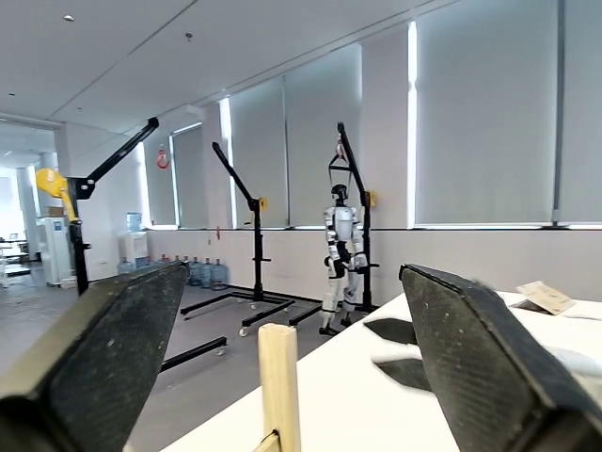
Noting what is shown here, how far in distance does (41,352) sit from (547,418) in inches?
3.35

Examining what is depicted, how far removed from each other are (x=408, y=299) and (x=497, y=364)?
0.132 ft

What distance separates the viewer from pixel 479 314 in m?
0.062

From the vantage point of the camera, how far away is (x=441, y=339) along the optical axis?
0.073 m

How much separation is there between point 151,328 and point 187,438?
0.486m

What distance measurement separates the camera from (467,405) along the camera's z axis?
6.2 centimetres

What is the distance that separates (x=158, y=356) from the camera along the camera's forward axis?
0.258 ft

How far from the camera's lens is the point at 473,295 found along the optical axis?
0.067 metres

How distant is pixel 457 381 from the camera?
0.066 m

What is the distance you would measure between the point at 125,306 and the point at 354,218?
206.8cm

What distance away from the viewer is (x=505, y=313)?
0.203 feet

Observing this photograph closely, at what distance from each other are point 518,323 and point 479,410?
20 millimetres

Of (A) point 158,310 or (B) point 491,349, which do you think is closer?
(B) point 491,349

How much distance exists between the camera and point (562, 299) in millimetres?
940

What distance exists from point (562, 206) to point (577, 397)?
2504mm

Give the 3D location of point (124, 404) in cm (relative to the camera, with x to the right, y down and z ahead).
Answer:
(-3.9, 3.5, 6.3)

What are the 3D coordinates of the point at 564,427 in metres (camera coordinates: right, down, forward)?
(0.041, 0.028, 0.043)

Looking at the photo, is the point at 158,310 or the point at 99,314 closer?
the point at 99,314

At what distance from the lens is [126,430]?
6.3 cm

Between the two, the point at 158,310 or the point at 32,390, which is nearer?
the point at 32,390

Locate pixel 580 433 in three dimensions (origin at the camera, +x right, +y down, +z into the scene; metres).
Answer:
(0.042, 0.028, 0.042)
